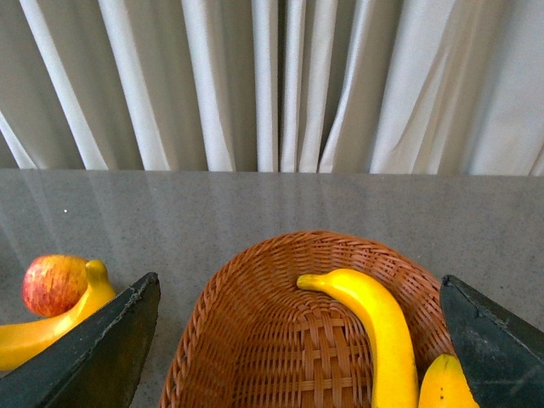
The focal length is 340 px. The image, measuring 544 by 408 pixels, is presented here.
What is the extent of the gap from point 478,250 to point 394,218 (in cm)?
12.1

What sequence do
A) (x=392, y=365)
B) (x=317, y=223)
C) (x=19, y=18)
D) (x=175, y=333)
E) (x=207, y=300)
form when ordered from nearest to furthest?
(x=392, y=365), (x=207, y=300), (x=175, y=333), (x=317, y=223), (x=19, y=18)

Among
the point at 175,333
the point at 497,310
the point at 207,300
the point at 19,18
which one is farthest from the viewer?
the point at 19,18

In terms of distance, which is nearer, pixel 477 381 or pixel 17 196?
pixel 477 381

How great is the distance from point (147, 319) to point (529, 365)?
0.290ft

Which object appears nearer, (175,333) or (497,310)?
(497,310)

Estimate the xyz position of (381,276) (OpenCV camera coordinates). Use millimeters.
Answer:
(117, 74, 361)

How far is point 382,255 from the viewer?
0.362 metres

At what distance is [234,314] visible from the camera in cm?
33.4

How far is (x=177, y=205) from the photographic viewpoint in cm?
57.2

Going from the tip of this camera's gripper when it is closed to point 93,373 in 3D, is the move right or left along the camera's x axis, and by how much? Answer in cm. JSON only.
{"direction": "left", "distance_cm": 4.4}

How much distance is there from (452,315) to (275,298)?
0.958 feet

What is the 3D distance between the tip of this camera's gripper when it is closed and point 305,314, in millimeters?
273

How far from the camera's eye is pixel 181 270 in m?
0.438

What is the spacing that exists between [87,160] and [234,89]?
34.0 centimetres

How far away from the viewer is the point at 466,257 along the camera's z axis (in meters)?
0.452

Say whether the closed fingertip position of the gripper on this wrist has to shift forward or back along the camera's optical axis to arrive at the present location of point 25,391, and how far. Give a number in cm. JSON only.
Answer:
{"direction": "back", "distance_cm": 4.3}

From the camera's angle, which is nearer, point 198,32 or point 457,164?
point 198,32

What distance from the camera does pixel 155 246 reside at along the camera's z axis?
1.579 feet

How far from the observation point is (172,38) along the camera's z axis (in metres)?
0.568

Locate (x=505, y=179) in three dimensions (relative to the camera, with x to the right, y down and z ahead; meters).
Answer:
(0.437, -0.053, 0.627)

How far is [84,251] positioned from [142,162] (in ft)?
0.937

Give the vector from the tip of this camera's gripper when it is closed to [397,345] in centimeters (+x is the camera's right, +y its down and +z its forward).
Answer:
(9.7, 9.3, 18.2)

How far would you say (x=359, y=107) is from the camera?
23.09 inches

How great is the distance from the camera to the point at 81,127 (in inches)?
25.10

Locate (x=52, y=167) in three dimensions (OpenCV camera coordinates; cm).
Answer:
(-47.0, -8.7, 71.8)

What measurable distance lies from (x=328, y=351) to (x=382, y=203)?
31.5cm
